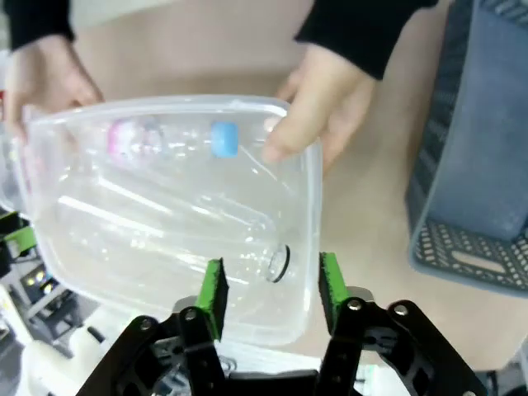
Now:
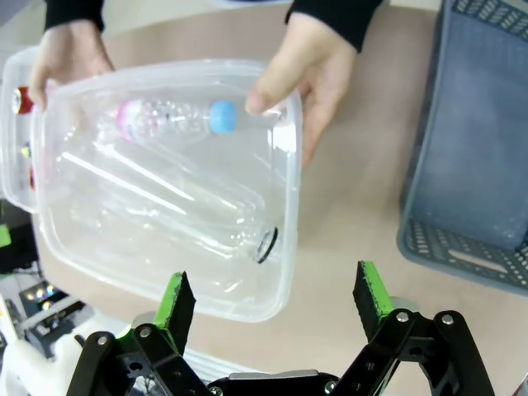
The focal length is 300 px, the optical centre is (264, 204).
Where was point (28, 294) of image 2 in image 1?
[29, 280]
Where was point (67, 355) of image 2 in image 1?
[84, 349]
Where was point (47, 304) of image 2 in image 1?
[49, 286]
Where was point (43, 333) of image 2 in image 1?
[47, 315]
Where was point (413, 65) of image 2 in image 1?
[423, 59]
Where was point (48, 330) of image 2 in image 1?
[52, 311]
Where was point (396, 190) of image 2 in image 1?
[401, 186]
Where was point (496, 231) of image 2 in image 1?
[495, 224]
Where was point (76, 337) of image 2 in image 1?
[89, 329]
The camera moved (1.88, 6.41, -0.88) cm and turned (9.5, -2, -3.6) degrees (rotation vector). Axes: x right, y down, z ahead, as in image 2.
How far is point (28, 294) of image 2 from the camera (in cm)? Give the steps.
Same point in image 1: (29, 280)
Lens distortion: too large to triangulate
Depth: about 175.7 cm
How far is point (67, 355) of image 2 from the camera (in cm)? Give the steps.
Same point in image 1: (84, 349)
Lens distortion: too large to triangulate
Depth: about 56.6 cm
